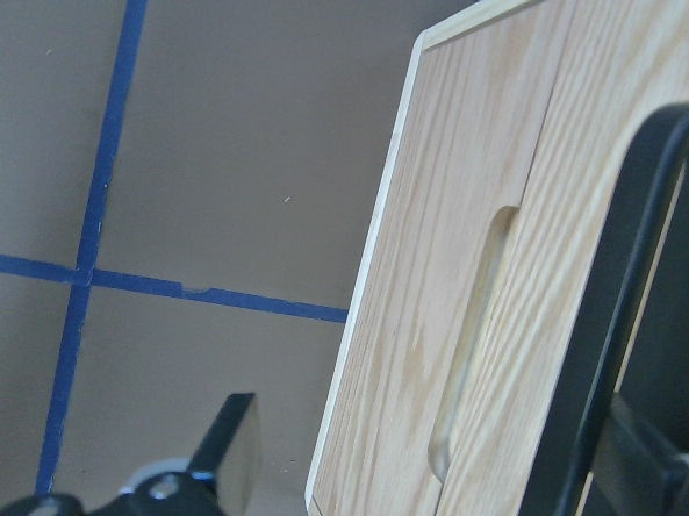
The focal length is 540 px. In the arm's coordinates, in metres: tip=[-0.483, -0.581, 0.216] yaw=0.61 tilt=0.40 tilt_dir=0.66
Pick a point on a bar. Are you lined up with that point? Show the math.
Bar: at (616, 337)
Where the gripper would land: (277, 282)
Offset right in the picture ≈ 0.029 m
Offset up in the picture ≈ 0.030 m, ignoring height (the point only appears below the landing spot because of the viewpoint)
Picture right, in the arm's axes = (cos(yaw), sin(yaw)) = (cos(0.61), sin(0.61)) = (0.820, 0.573)
Picture up, in the arm's axes = (-sin(yaw), cos(yaw)) = (-0.573, 0.820)
Move = offset right × picture right + offset up × picture up = 0.029 × (0.820, 0.573) + 0.030 × (-0.573, 0.820) = (0.007, 0.041) m
Target = tip + move = (-0.483, -0.581) + (0.007, 0.041) = (-0.476, -0.540) m
Distance to move = √(0.007² + 0.041²) = 0.042 m
Lined up (within 0.02 m)? 0.042 ≥ 0.02, so no
